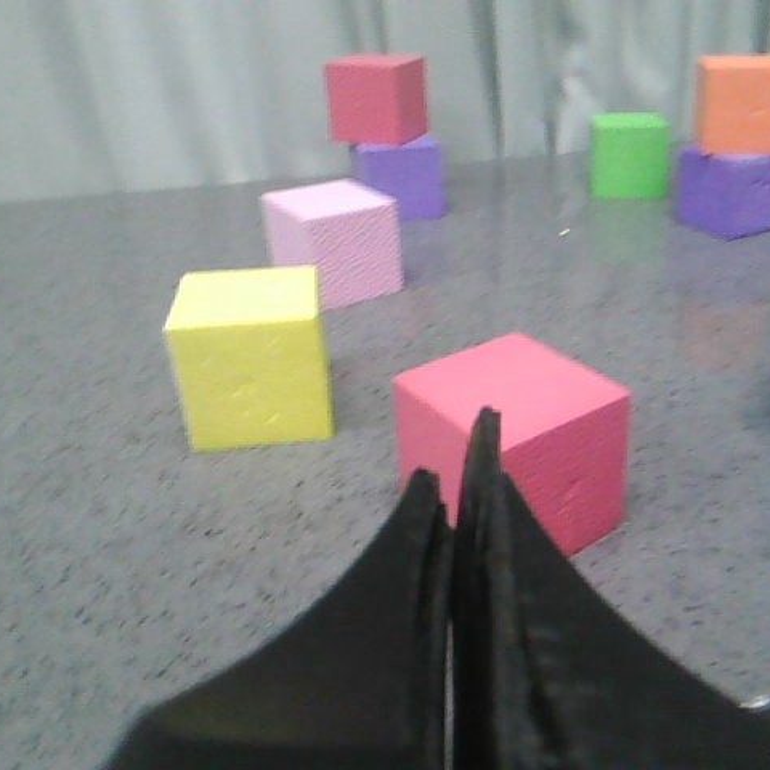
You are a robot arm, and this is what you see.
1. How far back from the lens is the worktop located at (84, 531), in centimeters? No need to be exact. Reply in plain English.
The depth of the worktop located at (84, 531) is 30cm.
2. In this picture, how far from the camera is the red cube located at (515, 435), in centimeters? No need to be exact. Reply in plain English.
Looking through the camera, the red cube located at (515, 435) is about 25cm away.
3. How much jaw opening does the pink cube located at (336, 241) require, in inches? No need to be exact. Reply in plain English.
The true width of the pink cube located at (336, 241) is 3in.
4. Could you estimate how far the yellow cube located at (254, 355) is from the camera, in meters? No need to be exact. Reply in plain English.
From the lens, the yellow cube located at (254, 355) is about 0.33m away.
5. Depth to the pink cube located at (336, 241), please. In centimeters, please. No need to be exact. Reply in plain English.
The depth of the pink cube located at (336, 241) is 46cm.
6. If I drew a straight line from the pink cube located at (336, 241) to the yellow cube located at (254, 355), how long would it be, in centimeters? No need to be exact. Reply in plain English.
A string stretched from the pink cube located at (336, 241) to the yellow cube located at (254, 355) would measure 15cm.
